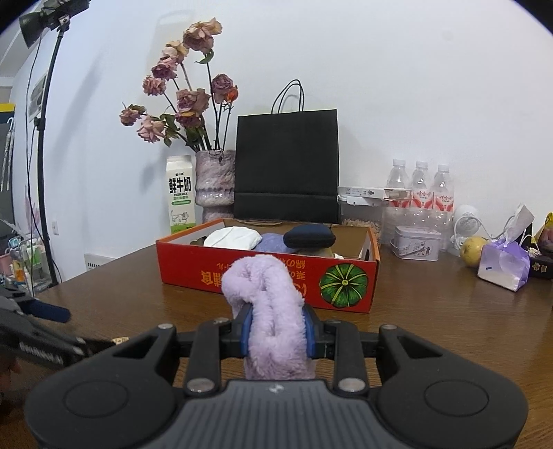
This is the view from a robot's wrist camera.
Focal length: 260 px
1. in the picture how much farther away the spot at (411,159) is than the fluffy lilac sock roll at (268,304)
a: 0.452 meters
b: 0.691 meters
a
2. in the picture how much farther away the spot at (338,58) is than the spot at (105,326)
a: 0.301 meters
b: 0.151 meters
a
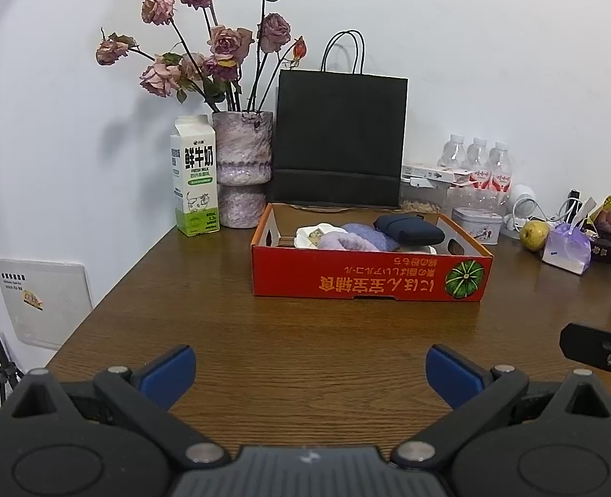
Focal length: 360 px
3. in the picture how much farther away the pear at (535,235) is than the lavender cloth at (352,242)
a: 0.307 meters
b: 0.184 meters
b
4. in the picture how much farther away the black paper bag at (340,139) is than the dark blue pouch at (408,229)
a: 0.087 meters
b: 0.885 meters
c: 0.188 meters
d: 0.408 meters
c
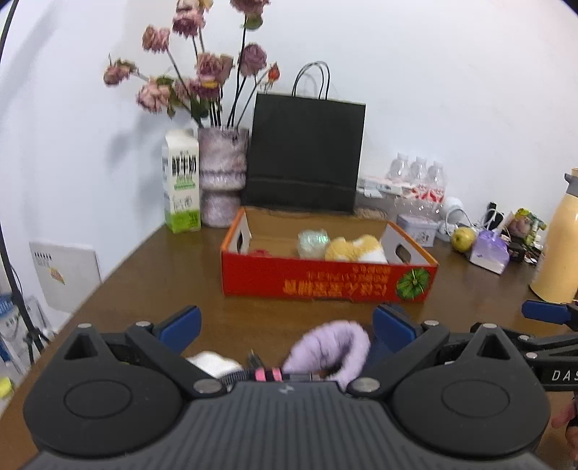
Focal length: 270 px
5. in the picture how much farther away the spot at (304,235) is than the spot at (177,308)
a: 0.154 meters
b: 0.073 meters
a
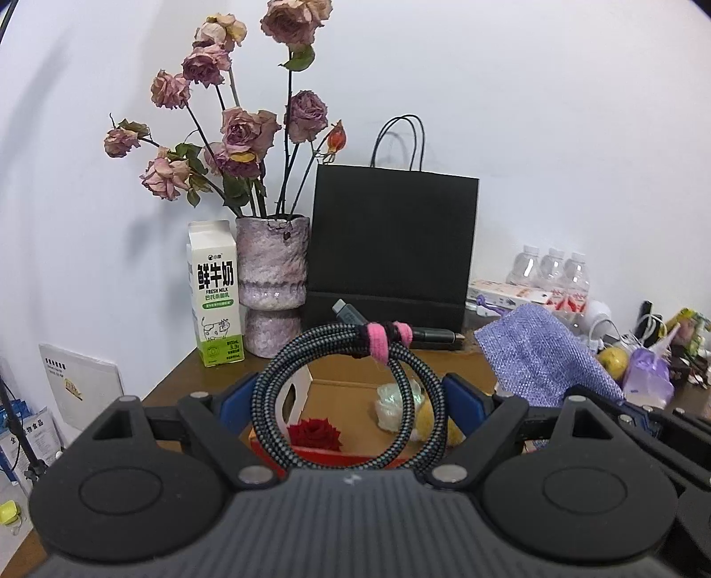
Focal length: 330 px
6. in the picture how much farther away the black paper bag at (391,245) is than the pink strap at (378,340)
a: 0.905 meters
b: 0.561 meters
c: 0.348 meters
c
